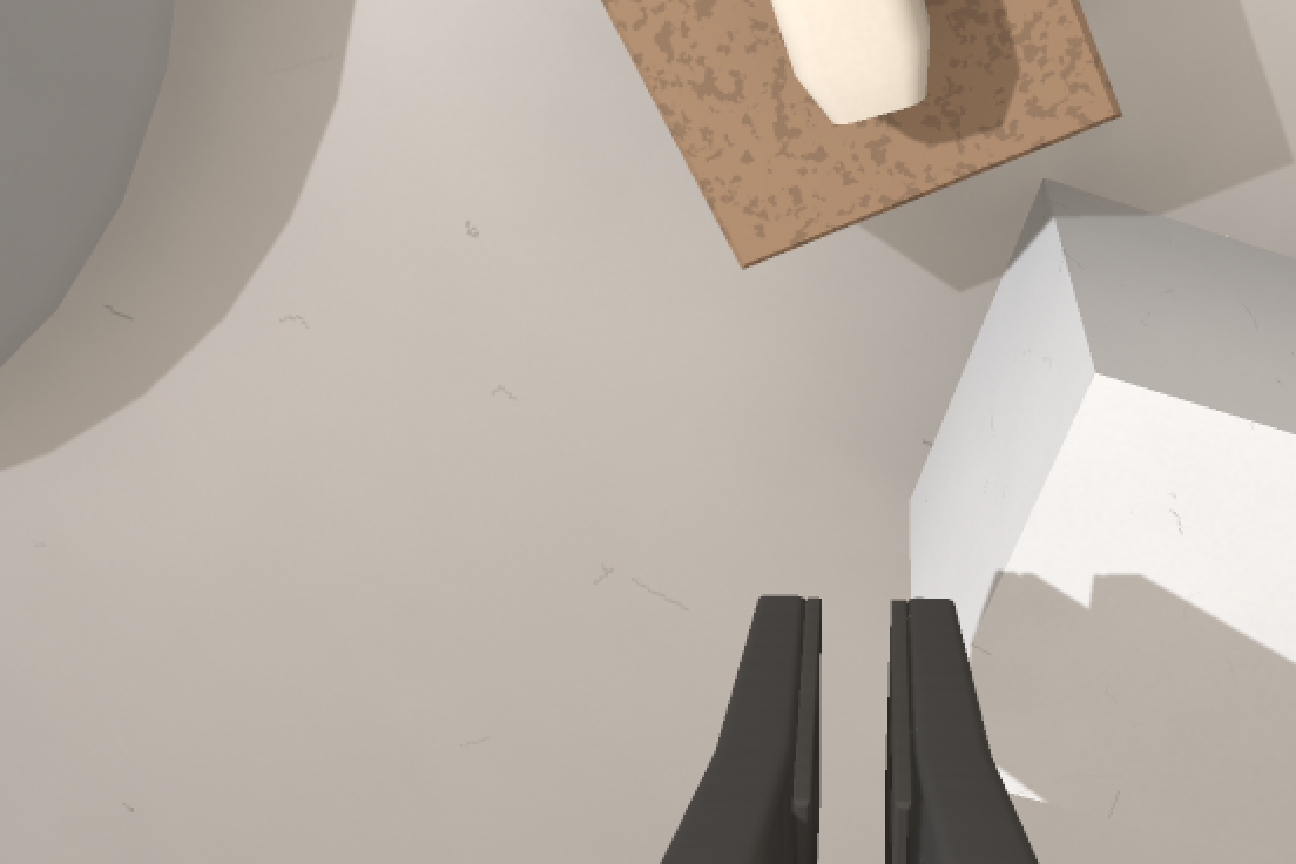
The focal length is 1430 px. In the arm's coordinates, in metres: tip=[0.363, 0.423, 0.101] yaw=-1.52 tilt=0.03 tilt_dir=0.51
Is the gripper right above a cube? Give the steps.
Cube: pixel (1222, 534)
Where the gripper would land: (868, 315)
Error right in the picture ≈ 0.037 m
Error up in the picture ≈ 0.002 m
Picture right, in the arm's axes = (cos(yaw), sin(yaw)) = (cos(-1.52), sin(-1.52)) = (0.051, -0.999)
Picture up, in the arm's axes = (-sin(yaw), cos(yaw)) = (0.999, 0.051)
Move = error right * picture right + error up * picture up = 0.037 * (0.051, -0.999) + 0.002 * (0.999, 0.051) = (0.004, -0.037) m
Goal = tip + move = (0.363, 0.423) + (0.004, -0.037) = (0.367, 0.386) m
Distance to move = sqrt(0.004^2 + (-0.037)^2) = 0.037 m
Lined up (within 0.02 m)? 0.037 >= 0.02, so no
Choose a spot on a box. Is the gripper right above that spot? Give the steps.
Box: pixel (710, 8)
Where the gripper would land: (868, 315)
Error right in the picture ≈ -0.017 m
Error up in the picture ≈ 0.052 m
Picture right, in the arm's axes = (cos(yaw), sin(yaw)) = (cos(-1.52), sin(-1.52)) = (0.051, -0.999)
Picture up, in the arm's axes = (-sin(yaw), cos(yaw)) = (0.999, 0.051)
Move = error right * picture right + error up * picture up = -0.017 * (0.051, -0.999) + 0.052 * (0.999, 0.051) = (0.051, 0.020) m
Goal = tip + move = (0.363, 0.423) + (0.051, 0.020) = (0.414, 0.443) m
Distance to move = sqrt(0.051^2 + 0.020^2) = 0.055 m
Lined up (within 0.02 m)? 0.055 >= 0.02, so no
